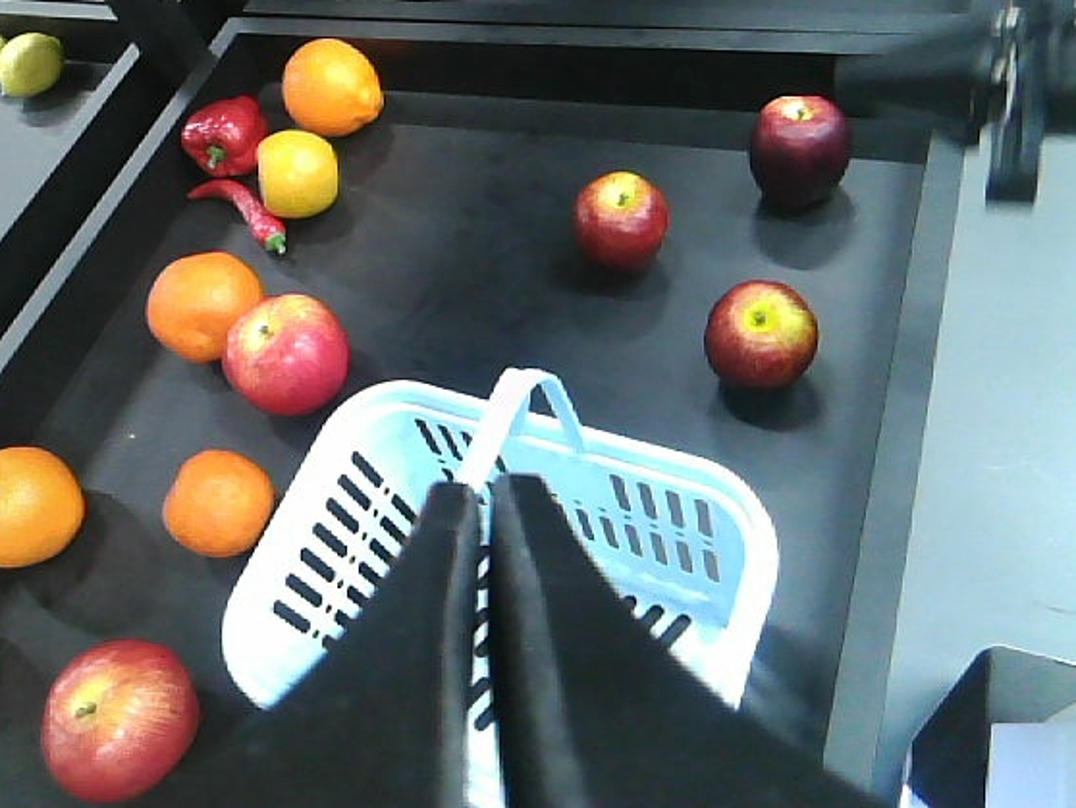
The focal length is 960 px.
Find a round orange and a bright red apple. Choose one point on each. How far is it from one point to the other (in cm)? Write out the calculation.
Round orange: pixel (201, 305), depth ≈ 78.3 cm
Bright red apple: pixel (288, 355), depth ≈ 72.2 cm
Difference in the image plane ≈ 9.0 cm
Depth difference = 78.3 - 72.2 = 6.1 cm
Total distance = sqrt(difference in the image plane^2 + depth difference^2) = sqrt(9.0^2 + 6.1^2) = 10.9 cm
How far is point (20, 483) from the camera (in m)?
0.72
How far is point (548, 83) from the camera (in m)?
0.91
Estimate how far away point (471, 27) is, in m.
0.91
